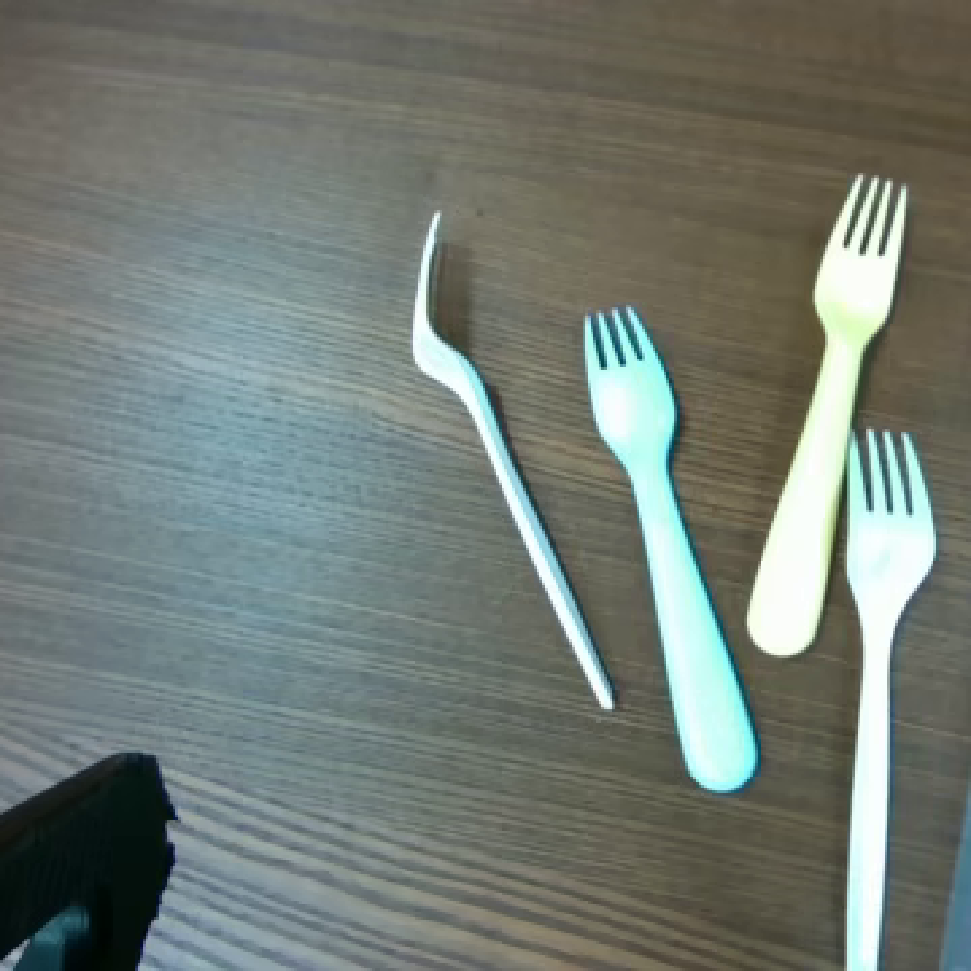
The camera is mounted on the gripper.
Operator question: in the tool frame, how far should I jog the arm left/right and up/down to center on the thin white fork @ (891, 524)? 3.6 in to the right / 2.2 in down
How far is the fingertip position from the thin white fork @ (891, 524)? about 7.8 in
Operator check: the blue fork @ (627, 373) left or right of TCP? right
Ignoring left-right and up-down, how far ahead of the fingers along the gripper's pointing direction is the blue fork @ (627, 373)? about 7.7 in
